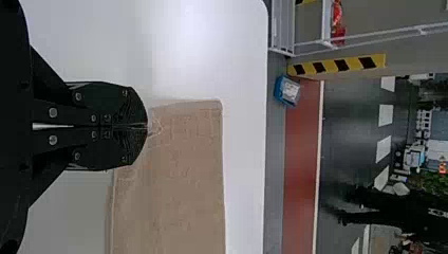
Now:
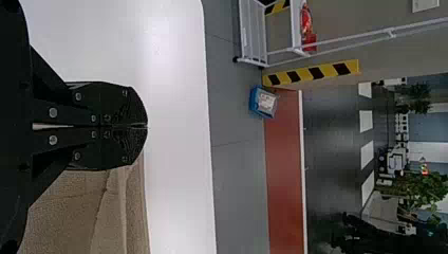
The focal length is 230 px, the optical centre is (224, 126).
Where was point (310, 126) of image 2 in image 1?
[329, 116]
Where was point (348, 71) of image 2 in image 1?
[373, 65]
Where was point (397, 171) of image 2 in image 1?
[413, 168]
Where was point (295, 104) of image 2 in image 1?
[316, 94]
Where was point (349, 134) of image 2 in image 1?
[367, 128]
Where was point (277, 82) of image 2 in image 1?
[302, 71]
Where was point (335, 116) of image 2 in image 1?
[354, 109]
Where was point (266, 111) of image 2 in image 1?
[289, 99]
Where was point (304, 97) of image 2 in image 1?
[326, 88]
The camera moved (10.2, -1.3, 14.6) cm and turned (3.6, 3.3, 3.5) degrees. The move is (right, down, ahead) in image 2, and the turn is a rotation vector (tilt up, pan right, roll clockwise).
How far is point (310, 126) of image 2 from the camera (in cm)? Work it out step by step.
Match in image 1: (329, 116)
Lens distortion: small
With the camera's turn undone = (329, 116) rotated by (-3.6, -3.3, -3.5) degrees = (313, 125)
Shift in x = 313 - 310 = 3 px, too small to triangulate
Estimated depth ≈ 311.3 cm
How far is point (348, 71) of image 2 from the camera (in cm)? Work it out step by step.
Match in image 1: (373, 65)
Lens distortion: small
With the camera's turn undone = (373, 65) rotated by (-3.6, -3.3, -3.5) degrees = (349, 74)
Shift in y = 74 - 71 = 3 px, too small to triangulate
Estimated depth ≈ 168.4 cm
